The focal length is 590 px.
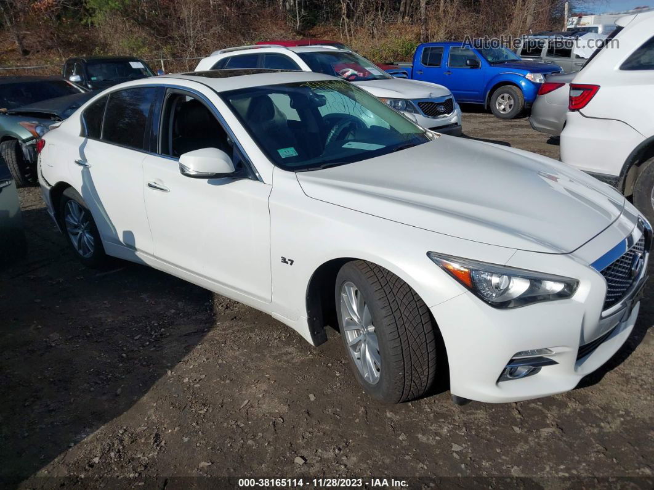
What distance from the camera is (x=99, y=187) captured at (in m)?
4.54

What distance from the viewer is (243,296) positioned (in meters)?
3.66

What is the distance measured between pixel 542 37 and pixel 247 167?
14581 millimetres

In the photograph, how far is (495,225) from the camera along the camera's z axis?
2.77 metres

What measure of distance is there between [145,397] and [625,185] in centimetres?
424

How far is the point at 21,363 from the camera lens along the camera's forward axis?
383cm

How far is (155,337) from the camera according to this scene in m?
4.06

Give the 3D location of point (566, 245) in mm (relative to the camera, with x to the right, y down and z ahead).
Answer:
(1108, 3, 2715)

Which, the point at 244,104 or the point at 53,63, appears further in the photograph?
the point at 53,63

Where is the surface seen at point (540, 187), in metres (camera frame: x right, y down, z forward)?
(1.20, -0.32, 3.28)

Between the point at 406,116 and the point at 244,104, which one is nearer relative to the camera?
the point at 244,104

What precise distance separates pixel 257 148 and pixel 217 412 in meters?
1.53

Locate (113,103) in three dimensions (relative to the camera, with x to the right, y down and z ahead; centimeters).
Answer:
(-170, -112, 467)

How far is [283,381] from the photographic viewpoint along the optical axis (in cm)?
346

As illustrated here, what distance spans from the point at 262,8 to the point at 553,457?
2991 cm

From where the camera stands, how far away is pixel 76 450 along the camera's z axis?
9.79 ft

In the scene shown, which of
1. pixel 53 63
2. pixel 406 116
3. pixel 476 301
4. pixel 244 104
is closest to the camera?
pixel 476 301

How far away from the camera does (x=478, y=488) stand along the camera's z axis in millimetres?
2580

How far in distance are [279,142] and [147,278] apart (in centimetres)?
213

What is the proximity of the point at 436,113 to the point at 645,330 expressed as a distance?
6.19 m

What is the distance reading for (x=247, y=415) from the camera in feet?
10.4

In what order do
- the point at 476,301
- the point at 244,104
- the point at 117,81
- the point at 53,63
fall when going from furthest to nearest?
1. the point at 53,63
2. the point at 117,81
3. the point at 244,104
4. the point at 476,301

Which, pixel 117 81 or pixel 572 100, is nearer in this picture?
pixel 572 100
